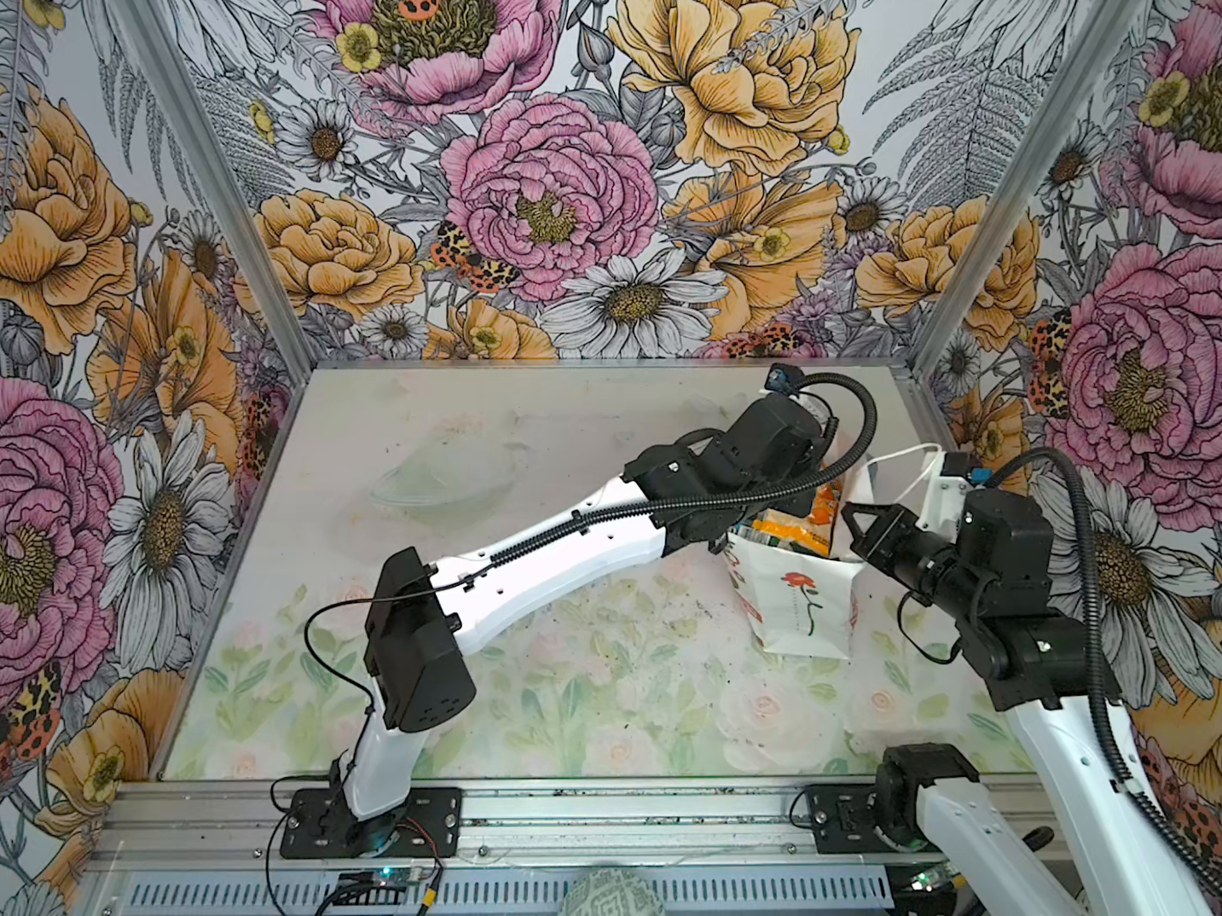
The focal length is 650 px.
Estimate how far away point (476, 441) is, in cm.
111.8
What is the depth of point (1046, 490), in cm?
95.5
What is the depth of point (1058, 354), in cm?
93.2
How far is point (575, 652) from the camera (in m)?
0.881
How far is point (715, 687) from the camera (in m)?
0.860
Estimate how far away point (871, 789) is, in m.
0.773
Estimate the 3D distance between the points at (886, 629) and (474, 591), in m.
0.685
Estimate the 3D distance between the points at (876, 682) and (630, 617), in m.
0.336
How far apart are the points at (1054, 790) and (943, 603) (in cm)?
16.0
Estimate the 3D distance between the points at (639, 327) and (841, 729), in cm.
72.4
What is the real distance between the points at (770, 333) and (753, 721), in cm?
69.9
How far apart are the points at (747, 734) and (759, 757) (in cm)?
2.8
